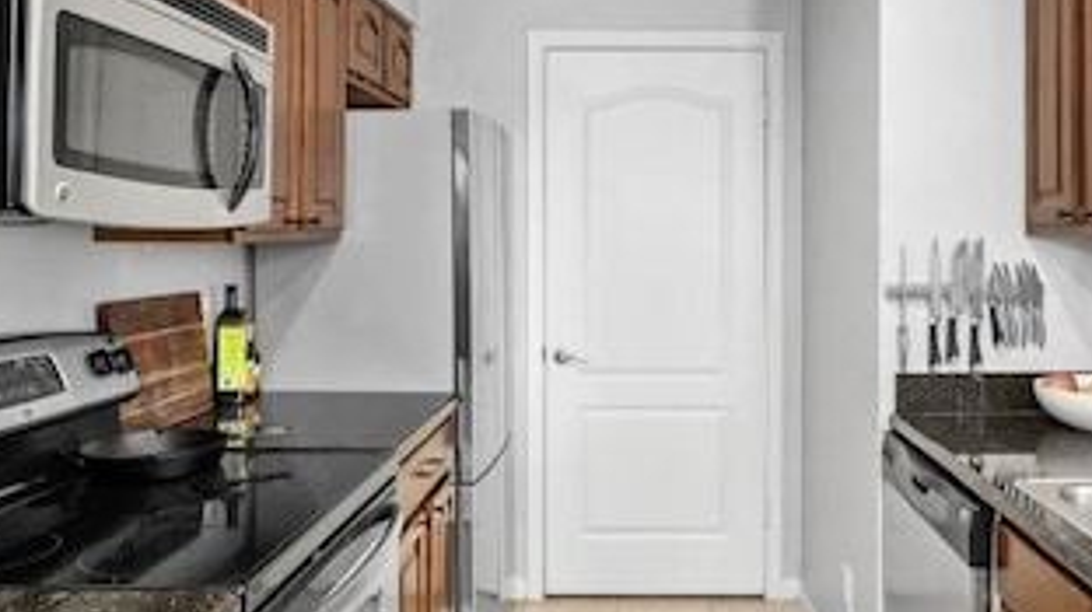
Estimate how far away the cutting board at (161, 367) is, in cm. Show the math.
Opposite edges: (154, 294), (154, 427)
Real size: about 29.8 cm
Size in pixels = 427 - 294 = 133 px
Focal length: about 1040 px
Distance = focal length * real size / size in pixels = 1040 * 29.8 / 133 = 233.0 cm
